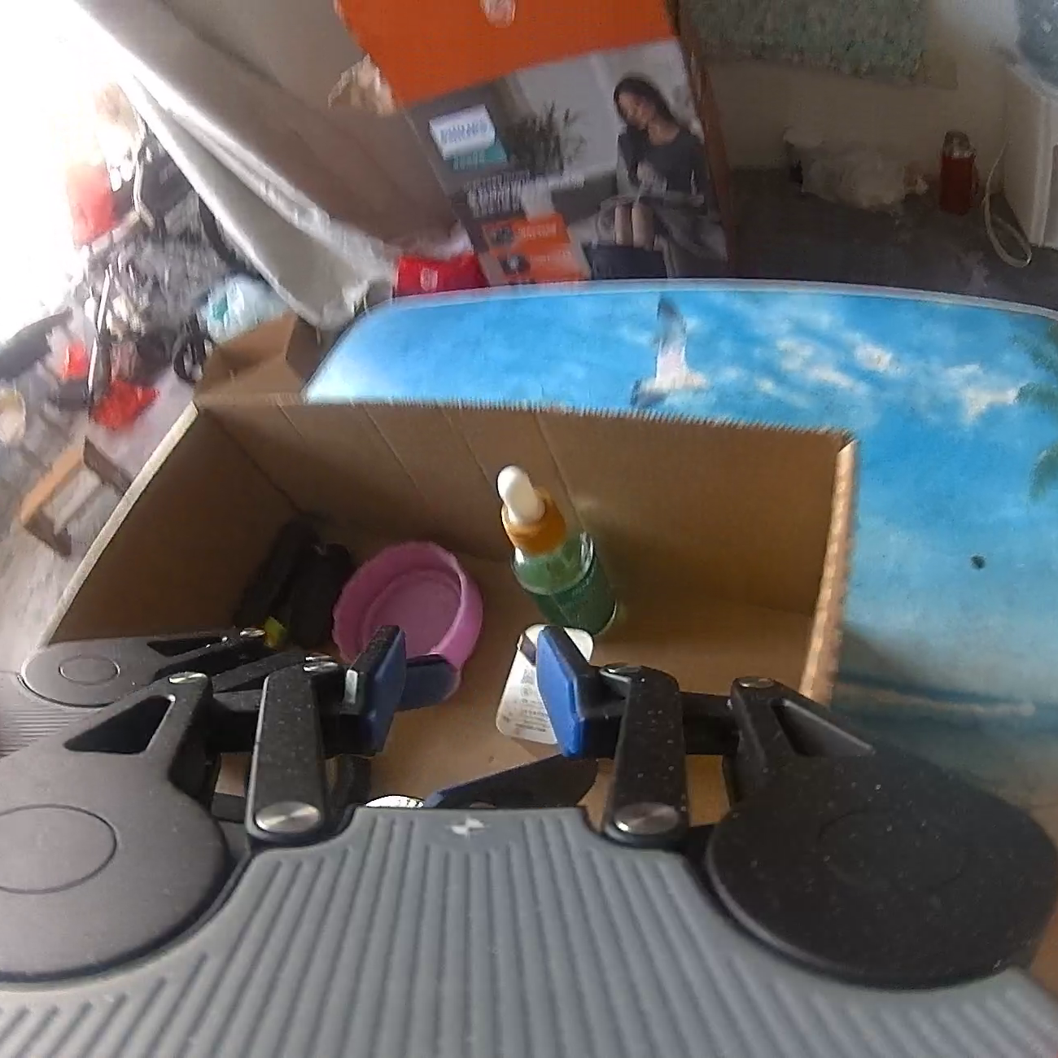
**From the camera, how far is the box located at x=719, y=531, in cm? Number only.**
21.0

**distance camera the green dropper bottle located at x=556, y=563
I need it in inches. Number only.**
9.1

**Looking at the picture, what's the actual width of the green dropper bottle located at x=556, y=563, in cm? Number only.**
3.1

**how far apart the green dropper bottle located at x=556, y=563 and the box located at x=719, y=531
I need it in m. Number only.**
0.063

